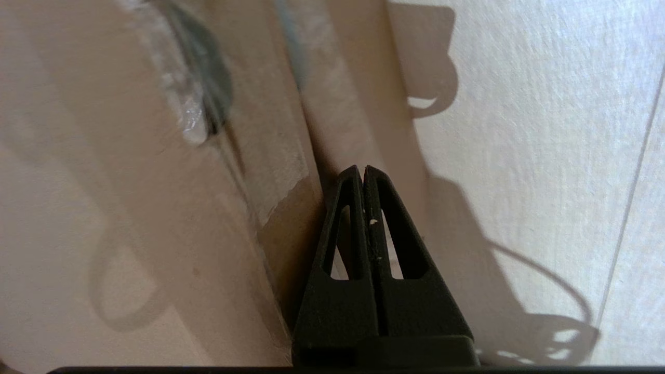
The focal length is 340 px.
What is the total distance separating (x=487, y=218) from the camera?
26.5 cm

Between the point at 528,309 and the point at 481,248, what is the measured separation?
9.0cm

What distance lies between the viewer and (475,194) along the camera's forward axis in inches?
9.99

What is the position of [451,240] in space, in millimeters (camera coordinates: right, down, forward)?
(103, 45, 293)

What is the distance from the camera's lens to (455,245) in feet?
0.970

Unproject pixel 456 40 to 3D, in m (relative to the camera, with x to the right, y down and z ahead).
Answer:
(0.070, -0.084, 0.189)

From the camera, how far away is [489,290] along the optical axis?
31.5cm

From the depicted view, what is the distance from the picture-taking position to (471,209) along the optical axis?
0.264 meters

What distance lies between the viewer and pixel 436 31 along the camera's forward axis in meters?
0.191

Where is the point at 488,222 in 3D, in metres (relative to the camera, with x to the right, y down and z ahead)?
(0.123, 0.027, 0.267)

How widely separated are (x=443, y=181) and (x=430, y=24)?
11.5 cm

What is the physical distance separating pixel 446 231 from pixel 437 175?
0.060 m

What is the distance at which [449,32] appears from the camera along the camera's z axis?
18.8 centimetres

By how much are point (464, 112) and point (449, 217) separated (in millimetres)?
96

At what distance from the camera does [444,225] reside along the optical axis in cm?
28.5

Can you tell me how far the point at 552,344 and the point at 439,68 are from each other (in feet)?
1.007

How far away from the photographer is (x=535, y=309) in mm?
310
